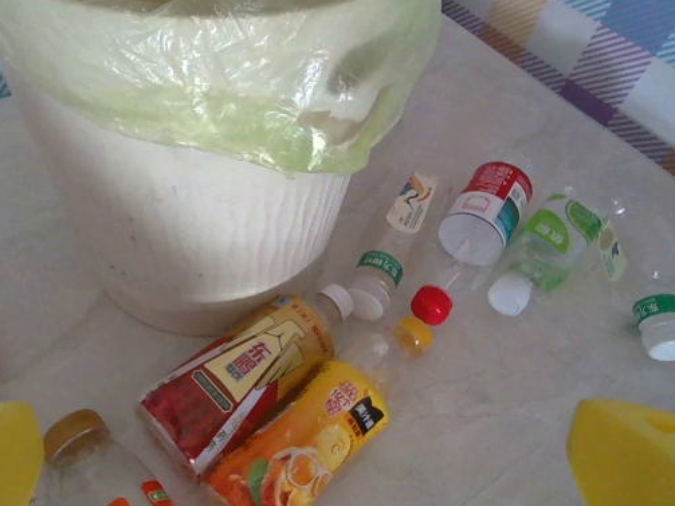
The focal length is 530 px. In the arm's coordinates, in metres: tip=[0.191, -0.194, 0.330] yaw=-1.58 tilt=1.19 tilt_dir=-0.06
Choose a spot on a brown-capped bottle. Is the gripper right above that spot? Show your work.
Brown-capped bottle: at (94, 490)
Spot straight below the gripper: below the image
Error right in the image ≈ -0.096 m
Error up in the image ≈ 0.060 m
Image right, in the arm's axes = (cos(yaw), sin(yaw)) = (cos(-1.58), sin(-1.58)) = (-0.009, -1.000)
Image up, in the arm's axes = (-sin(yaw), cos(yaw)) = (1.000, -0.009)
Move = error right × image right + error up × image up = -0.096 × (-0.009, -1.000) + 0.060 × (1.000, -0.009) = (0.061, 0.095) m
Target = tip + move = (0.191, -0.194) + (0.061, 0.095) = (0.252, -0.099) m
Length of the move = √(0.061² + 0.095²) = 0.113 m
Lined up (within 0.02 m)? 0.113 ≥ 0.02, so no
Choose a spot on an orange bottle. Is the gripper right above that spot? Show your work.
Orange bottle: at (301, 444)
Spot straight below the gripper: below the image
Error right in the image ≈ 0.030 m
Error up in the image ≈ 0.086 m
Image right, in the arm's axes = (cos(yaw), sin(yaw)) = (cos(-1.58), sin(-1.58)) = (-0.009, -1.000)
Image up, in the arm's axes = (-sin(yaw), cos(yaw)) = (1.000, -0.009)
Move = error right × image right + error up × image up = 0.030 × (-0.009, -1.000) + 0.086 × (1.000, -0.009) = (0.086, -0.031) m
Target = tip + move = (0.191, -0.194) + (0.086, -0.031) = (0.277, -0.225) m
Length of the move = √(0.086² + (-0.031)²) = 0.091 m
Lined up (within 0.02 m)? 0.091 ≥ 0.02, so no
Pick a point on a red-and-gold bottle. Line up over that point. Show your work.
Red-and-gold bottle: at (238, 376)
Spot straight below the gripper: below the image
Error right in the image ≈ -0.013 m
Error up in the image ≈ 0.129 m
Image right, in the arm's axes = (cos(yaw), sin(yaw)) = (cos(-1.58), sin(-1.58)) = (-0.009, -1.000)
Image up, in the arm's axes = (-sin(yaw), cos(yaw)) = (1.000, -0.009)
Move = error right × image right + error up × image up = -0.013 × (-0.009, -1.000) + 0.129 × (1.000, -0.009) = (0.129, 0.012) m
Target = tip + move = (0.191, -0.194) + (0.129, 0.012) = (0.320, -0.182) m
Length of the move = √(0.129² + 0.012²) = 0.130 m
Lined up before moving (within 0.02 m)? 0.130 ≥ 0.02, so no
